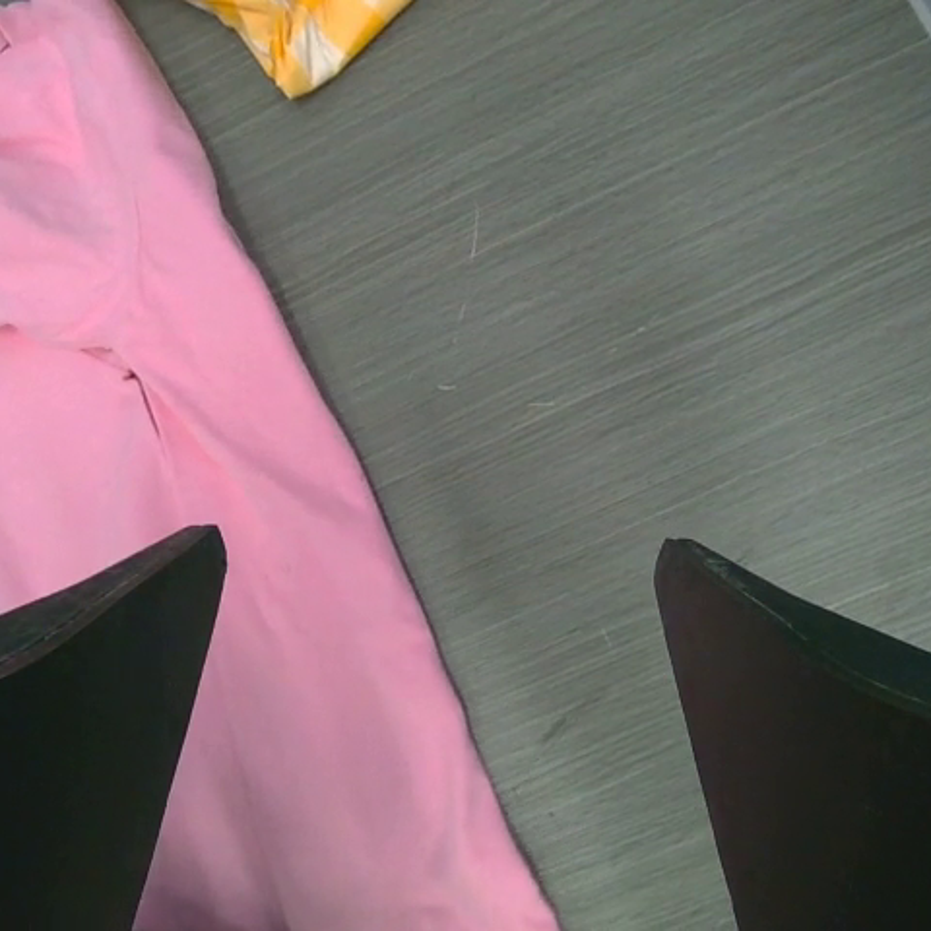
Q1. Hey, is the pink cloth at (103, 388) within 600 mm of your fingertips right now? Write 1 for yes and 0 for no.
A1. 1

